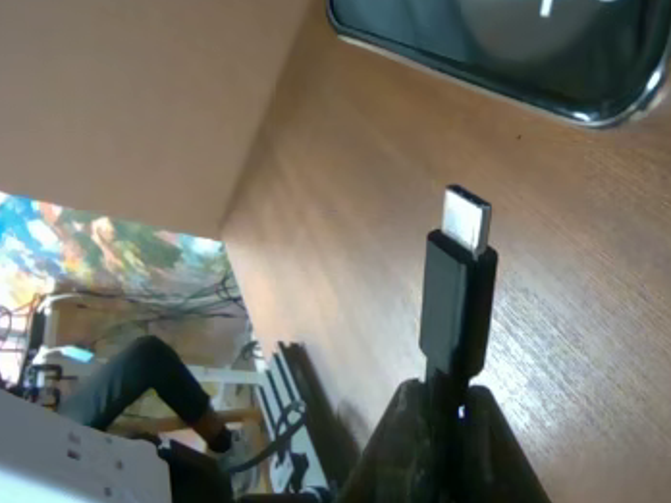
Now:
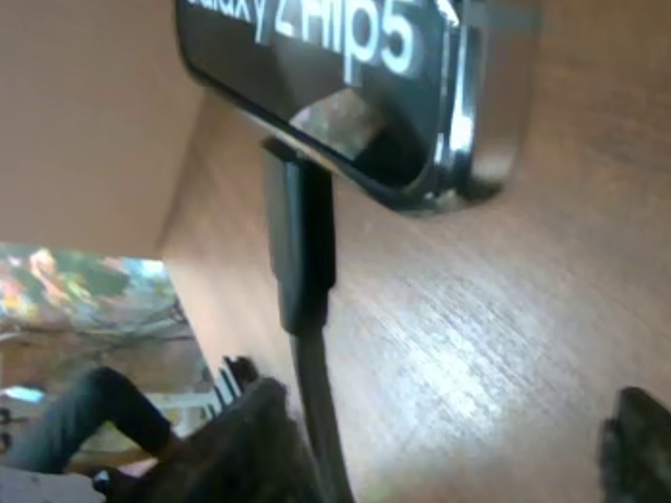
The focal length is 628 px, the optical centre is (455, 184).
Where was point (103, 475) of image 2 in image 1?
[166, 443]
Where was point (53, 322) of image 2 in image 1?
[106, 288]
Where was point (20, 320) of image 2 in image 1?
[77, 283]
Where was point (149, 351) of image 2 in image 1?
[192, 324]
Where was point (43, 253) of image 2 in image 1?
[103, 220]
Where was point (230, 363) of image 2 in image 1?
[283, 348]
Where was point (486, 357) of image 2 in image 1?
[547, 372]
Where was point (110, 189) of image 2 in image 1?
[181, 168]
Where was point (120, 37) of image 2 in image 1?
[205, 23]
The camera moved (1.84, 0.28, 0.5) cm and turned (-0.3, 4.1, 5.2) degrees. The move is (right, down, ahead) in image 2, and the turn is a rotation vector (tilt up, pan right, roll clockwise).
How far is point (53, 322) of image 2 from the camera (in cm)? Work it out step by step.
Match in image 1: (106, 288)
Lens distortion: small
Corrected for the turn = (106, 288) rotated by (0.3, -4.1, -5.2) degrees = (57, 324)
Disparity in x = 57 - 53 = 4 px, too small to triangulate
Depth by eye ≈ 234.6 cm
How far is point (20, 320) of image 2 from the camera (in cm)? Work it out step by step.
Match in image 1: (77, 283)
Lens distortion: small
Corrected for the turn = (77, 283) rotated by (0.3, -4.1, -5.2) degrees = (25, 322)
Disparity in x = 25 - 20 = 5 px, too small to triangulate
Depth by eye ≈ 225.4 cm
